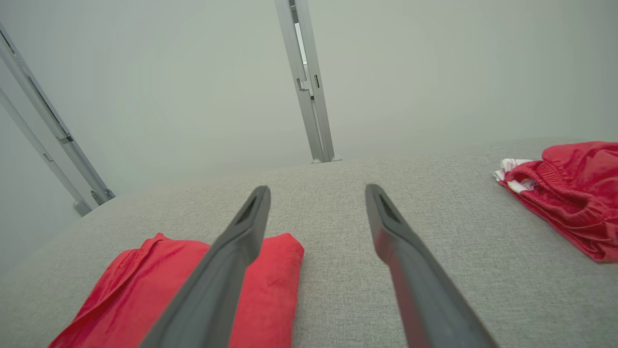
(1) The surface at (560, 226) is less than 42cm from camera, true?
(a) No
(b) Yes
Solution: (b)
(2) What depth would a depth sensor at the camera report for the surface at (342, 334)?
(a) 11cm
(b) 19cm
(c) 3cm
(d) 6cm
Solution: (b)
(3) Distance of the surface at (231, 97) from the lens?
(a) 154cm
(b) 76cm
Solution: (b)
